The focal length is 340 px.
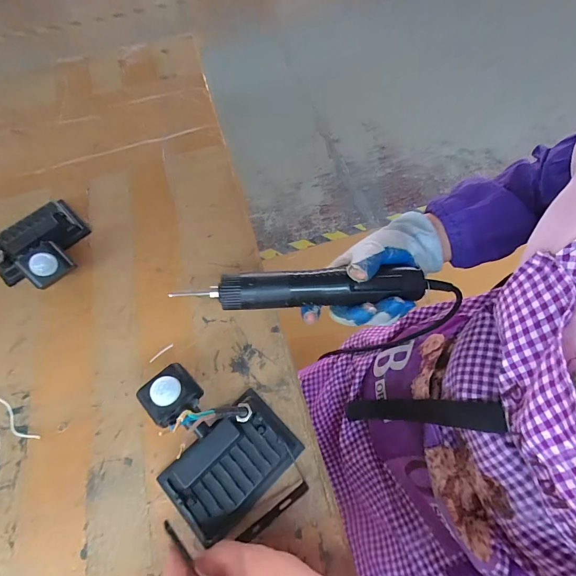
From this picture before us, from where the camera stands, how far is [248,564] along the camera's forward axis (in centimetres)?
21.5

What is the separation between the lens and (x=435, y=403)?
13.58 inches

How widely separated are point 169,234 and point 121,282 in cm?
8.1

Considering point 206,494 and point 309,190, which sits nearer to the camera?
point 206,494

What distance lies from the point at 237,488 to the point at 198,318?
170 millimetres

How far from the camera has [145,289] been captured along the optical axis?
1.262 feet

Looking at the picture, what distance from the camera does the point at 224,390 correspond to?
0.335 metres

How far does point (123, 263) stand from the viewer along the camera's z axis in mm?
403

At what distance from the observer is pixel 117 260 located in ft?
1.341

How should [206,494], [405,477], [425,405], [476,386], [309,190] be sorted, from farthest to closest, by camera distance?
[309,190], [405,477], [425,405], [476,386], [206,494]

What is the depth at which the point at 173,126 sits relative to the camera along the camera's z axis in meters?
0.545

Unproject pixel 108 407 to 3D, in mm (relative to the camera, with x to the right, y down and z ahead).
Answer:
(-175, 117, 335)

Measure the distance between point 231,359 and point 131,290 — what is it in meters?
0.141

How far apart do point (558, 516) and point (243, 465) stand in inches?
8.82

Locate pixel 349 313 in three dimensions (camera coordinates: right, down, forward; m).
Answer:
(0.059, 0.024, 0.320)

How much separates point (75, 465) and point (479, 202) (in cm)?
46.7

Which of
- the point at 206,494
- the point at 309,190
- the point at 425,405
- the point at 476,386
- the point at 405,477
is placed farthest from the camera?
the point at 309,190

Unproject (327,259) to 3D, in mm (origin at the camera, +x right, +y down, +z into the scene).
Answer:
(164, -116, 1364)

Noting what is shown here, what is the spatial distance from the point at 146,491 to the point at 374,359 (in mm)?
324

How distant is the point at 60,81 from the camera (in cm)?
61.3

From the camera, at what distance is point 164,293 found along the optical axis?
0.382 m

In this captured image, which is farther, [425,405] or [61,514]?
[425,405]

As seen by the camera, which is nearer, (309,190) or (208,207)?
(208,207)
